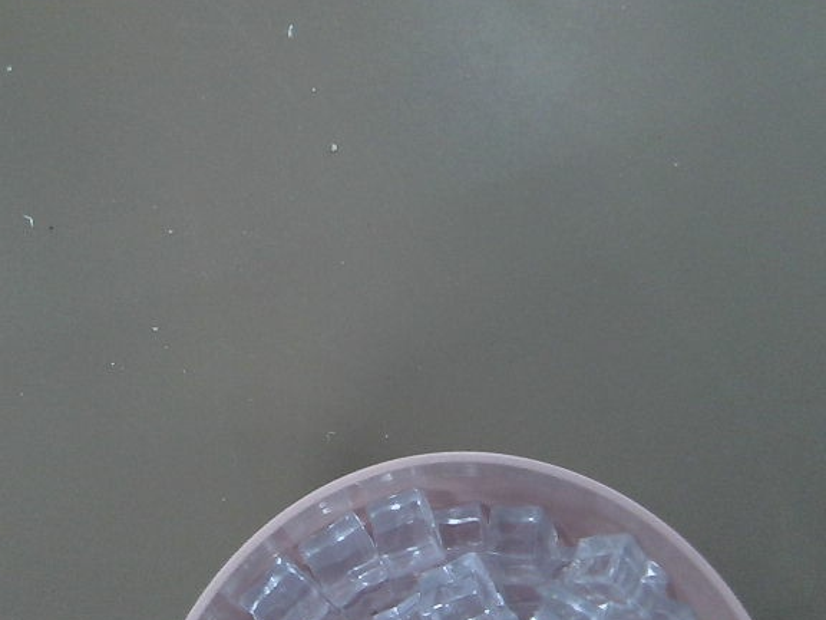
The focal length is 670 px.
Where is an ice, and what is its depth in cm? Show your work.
Location: (340, 556)
Edge pixels: (324, 528), (362, 590)
Size in pixels = sqrt((362 - 324)^2 + (590 - 528)^2) = 73 px
Real size ≈ 2.6 cm
Distance from the camera = focal length * real size / size in pixels = 670 * 2.6 / 73 = 23.9 cm
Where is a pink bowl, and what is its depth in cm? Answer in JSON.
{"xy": [582, 505], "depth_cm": 22.6}
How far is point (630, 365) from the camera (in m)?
0.32
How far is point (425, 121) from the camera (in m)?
0.34
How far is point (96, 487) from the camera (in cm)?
29.7
